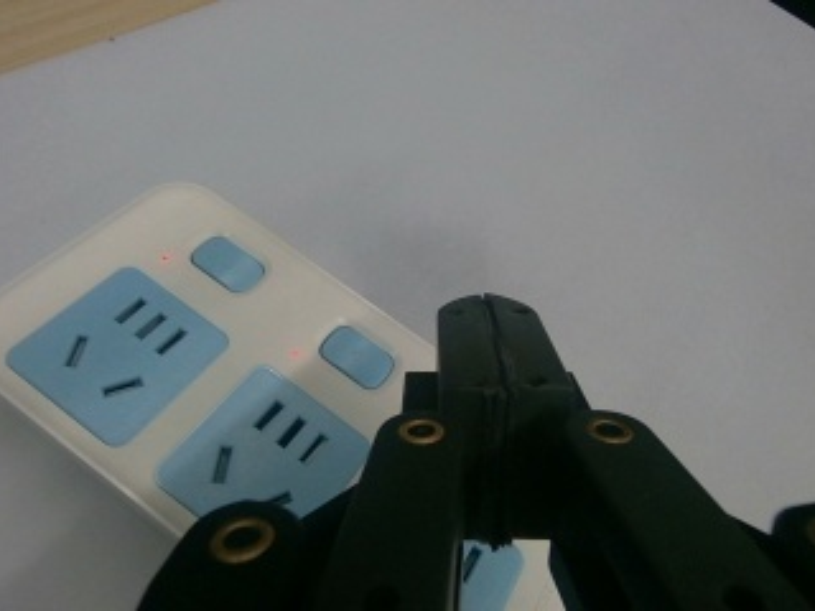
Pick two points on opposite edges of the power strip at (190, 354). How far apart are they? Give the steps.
Physical size: about 7.2 cm
Edge pixels: (105, 476), (274, 237)
Size in pixels = sqrt((274 - 105)^2 + (476 - 237)^2) = 293 px
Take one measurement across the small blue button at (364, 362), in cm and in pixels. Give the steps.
Physical size: about 1.8 cm
Edge pixels: (331, 337), (386, 378)
Size in pixels = sqrt((386 - 331)^2 + (378 - 337)^2) = 69 px
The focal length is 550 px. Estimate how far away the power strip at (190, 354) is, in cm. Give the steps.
Distance from the camera = focal length * physical size / size in pixels = 550 * 7.2 / 293 = 13.5 cm
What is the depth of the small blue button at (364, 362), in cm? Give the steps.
Distance from the camera = focal length * physical size / size in pixels = 550 * 1.8 / 69 = 14.3 cm
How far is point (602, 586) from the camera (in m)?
0.064
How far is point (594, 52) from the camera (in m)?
0.305
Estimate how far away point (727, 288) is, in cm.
23.0
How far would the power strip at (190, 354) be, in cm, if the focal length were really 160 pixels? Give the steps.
Distance from the camera = focal length * physical size / size in pixels = 160 * 7.2 / 293 = 3.9 cm
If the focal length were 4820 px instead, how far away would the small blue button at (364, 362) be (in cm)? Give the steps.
Distance from the camera = focal length * physical size / size in pixels = 4820 * 1.8 / 69 = 125.7 cm
